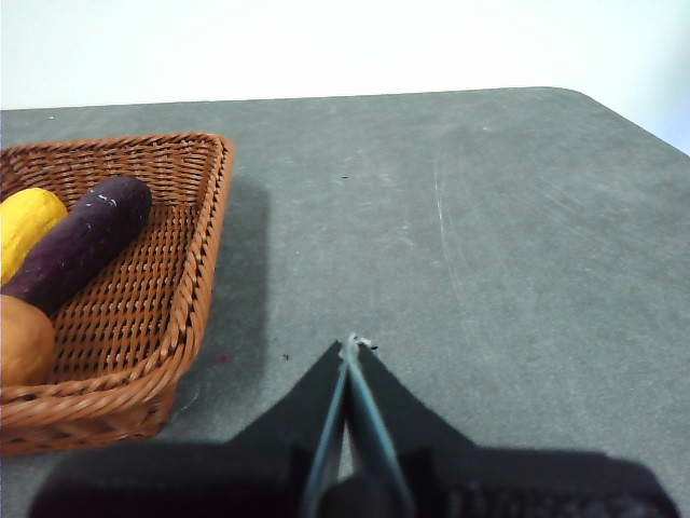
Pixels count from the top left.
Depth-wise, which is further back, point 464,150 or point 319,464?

point 464,150

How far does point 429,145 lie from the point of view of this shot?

55.6 centimeters

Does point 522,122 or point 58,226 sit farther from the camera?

point 522,122

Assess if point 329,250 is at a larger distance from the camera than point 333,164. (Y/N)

N

